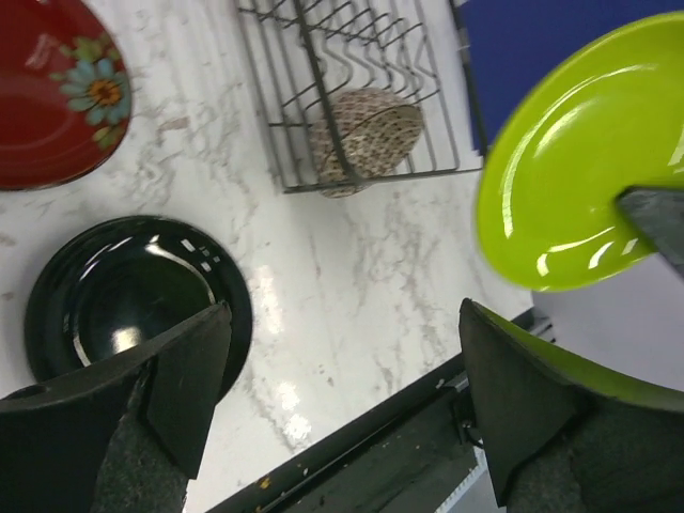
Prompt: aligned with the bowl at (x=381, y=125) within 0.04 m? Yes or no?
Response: no

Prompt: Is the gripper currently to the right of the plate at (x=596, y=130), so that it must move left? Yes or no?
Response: no

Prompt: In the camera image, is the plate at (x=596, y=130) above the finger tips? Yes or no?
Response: yes

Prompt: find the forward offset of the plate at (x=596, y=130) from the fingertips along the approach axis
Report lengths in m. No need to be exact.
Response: approx. 0.10 m

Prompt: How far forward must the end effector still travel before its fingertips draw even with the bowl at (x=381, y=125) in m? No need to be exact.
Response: approx. 0.25 m

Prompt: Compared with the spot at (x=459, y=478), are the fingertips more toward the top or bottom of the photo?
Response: top

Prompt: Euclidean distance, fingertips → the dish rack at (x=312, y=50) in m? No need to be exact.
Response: approx. 0.24 m

